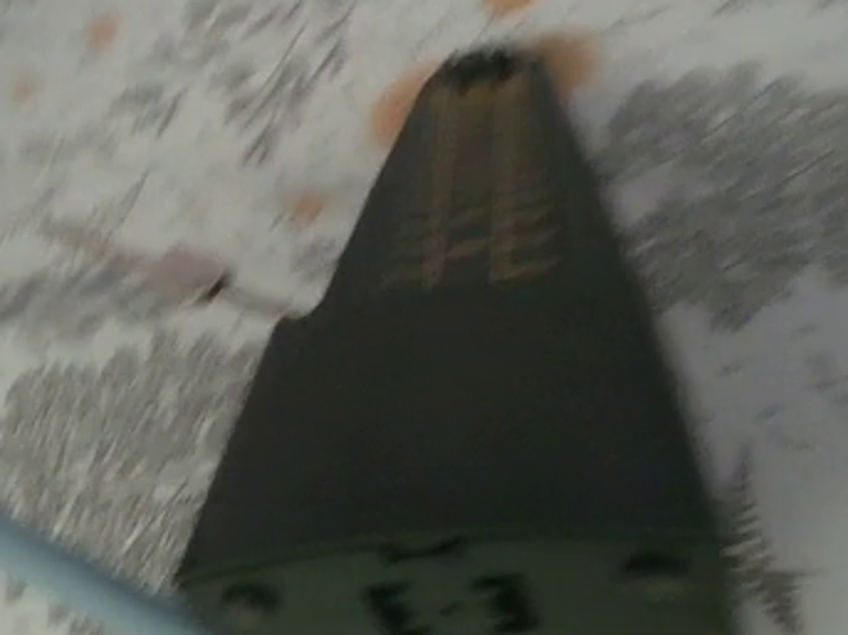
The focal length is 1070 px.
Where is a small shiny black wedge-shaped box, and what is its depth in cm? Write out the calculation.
Position in the image: (453, 571)
Opposite edges: (191, 540), (676, 391)
Apparent span = sqrt((676 - 191)^2 + (540 - 391)^2) = 507 px
Real span ≈ 8.6 cm
Depth = focal length * real span / apparent span = 1070 * 8.6 / 507 = 18.1 cm
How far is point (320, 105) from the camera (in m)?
0.375
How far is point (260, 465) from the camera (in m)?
0.190
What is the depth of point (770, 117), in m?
0.311
